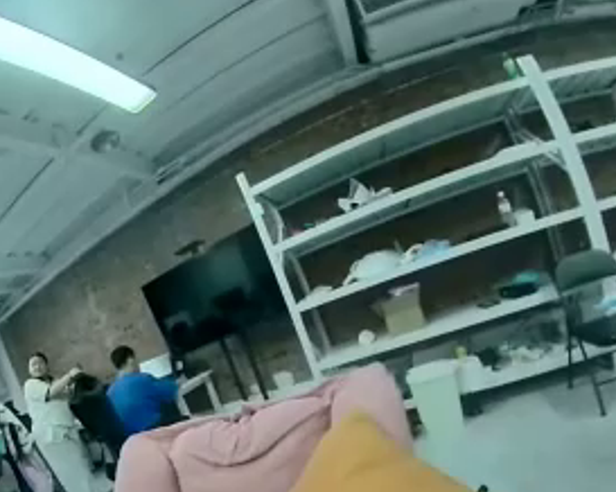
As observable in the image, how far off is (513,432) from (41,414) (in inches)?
140.16

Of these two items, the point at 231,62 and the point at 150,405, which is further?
the point at 231,62

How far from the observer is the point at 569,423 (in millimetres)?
1430

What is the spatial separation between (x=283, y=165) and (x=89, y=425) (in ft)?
8.312

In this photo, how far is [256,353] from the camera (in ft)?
9.587

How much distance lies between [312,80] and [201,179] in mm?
1304

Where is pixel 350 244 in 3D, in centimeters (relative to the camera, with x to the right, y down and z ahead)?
(34.0, -1.4, 280.9)

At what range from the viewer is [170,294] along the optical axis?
2.682 meters

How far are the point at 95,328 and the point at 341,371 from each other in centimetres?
284.2

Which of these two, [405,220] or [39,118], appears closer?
[39,118]

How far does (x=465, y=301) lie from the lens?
2553 millimetres

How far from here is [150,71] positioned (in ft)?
7.371

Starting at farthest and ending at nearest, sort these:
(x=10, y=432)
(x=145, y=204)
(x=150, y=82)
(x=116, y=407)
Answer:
(x=145, y=204) → (x=150, y=82) → (x=116, y=407) → (x=10, y=432)

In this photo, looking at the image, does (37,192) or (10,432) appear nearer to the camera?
(10,432)

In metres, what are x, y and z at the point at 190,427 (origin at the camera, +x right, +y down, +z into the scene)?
(-0.263, 0.397, 0.655)

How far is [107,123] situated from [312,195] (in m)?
1.700

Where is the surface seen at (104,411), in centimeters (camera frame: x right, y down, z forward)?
(-130.4, 98.6, 174.1)

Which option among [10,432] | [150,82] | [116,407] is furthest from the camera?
[150,82]

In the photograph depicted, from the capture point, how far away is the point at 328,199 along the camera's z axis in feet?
9.411

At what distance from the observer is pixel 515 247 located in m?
2.518

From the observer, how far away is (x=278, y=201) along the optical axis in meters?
2.821

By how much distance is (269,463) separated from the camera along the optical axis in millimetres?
537

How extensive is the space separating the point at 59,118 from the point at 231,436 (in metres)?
2.578
